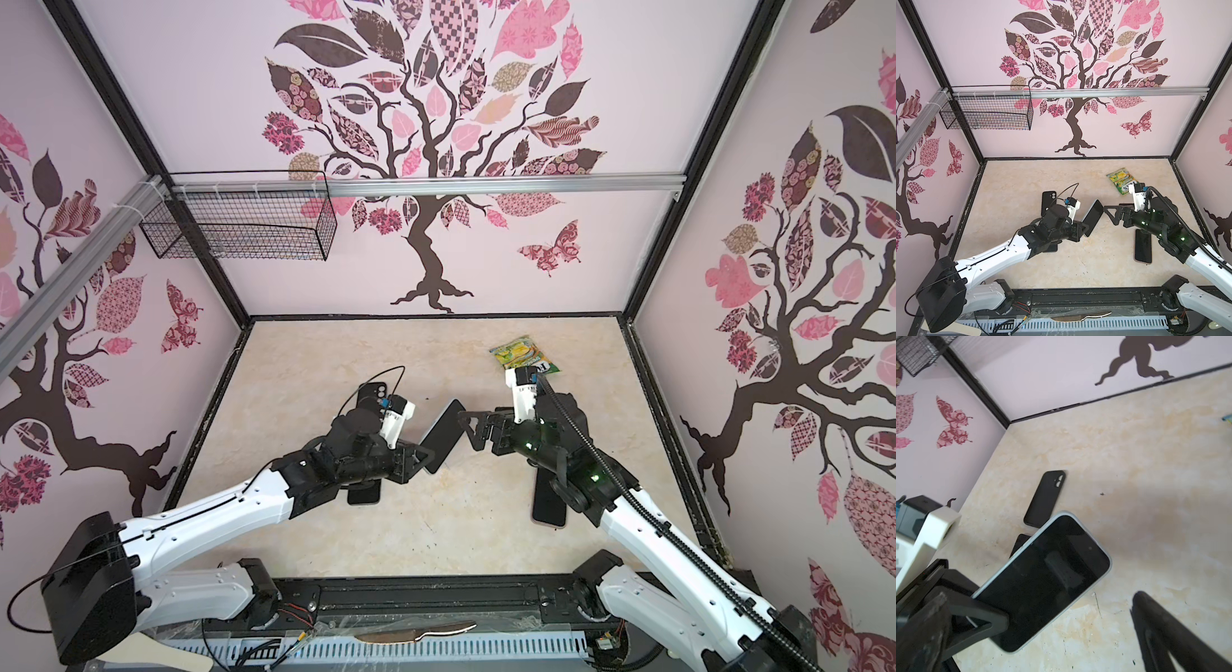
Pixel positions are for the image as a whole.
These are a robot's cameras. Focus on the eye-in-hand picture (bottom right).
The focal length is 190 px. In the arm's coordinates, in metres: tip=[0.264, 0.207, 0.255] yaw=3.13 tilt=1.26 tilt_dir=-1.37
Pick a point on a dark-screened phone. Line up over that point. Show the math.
Dark-screened phone: pixel (1044, 580)
Going straight down, the gripper lands at: (1140, 646)
Offset right in the picture ≈ -0.043 m
Offset up in the picture ≈ 0.040 m
Picture right, in the arm's axes = (cos(yaw), sin(yaw)) = (cos(3.13), sin(3.13)) = (-1.000, 0.012)
Picture up, in the arm's axes = (-sin(yaw), cos(yaw)) = (-0.012, -1.000)
Move = offset right * picture right + offset up * picture up = -0.043 * (-1.000, 0.012) + 0.040 * (-0.012, -1.000) = (0.043, -0.041) m
New position = tip + move = (0.264, 0.207) + (0.043, -0.041) = (0.307, 0.166) m
Distance to move = sqrt(0.043^2 + (-0.041)^2) = 0.059 m
Lined up before the move (within 0.02 m)? 0.059 >= 0.02, so no
